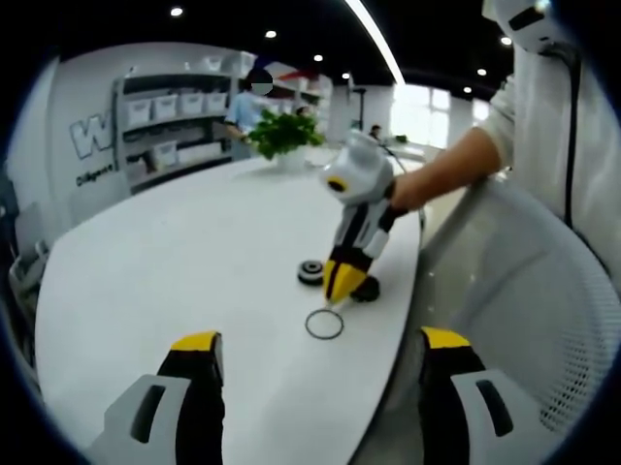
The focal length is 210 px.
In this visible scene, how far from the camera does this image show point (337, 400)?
0.470 feet

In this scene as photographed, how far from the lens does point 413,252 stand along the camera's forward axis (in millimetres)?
361

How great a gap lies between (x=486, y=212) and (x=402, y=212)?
0.456 feet

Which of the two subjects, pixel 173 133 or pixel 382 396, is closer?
pixel 382 396

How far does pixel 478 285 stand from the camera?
177 mm

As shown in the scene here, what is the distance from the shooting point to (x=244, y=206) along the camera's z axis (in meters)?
0.537

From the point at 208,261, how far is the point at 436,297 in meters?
0.366

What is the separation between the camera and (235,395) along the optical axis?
0.139 metres

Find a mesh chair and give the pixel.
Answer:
(524, 290)

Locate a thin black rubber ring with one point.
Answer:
[324,312]

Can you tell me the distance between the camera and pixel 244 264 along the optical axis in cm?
31.6

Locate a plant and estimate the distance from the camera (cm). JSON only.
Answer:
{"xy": [284, 130], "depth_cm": 79.1}

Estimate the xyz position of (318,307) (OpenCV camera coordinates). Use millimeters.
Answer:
(4, 87, 248)

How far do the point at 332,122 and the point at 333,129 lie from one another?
0.215m

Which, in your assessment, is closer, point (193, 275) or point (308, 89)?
point (193, 275)

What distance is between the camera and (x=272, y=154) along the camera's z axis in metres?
0.860

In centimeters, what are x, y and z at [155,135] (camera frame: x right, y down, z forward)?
(-192.9, -124.4, 169.5)

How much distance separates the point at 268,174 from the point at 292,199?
365mm

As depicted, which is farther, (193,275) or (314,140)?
(314,140)

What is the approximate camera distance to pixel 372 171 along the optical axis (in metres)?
0.215
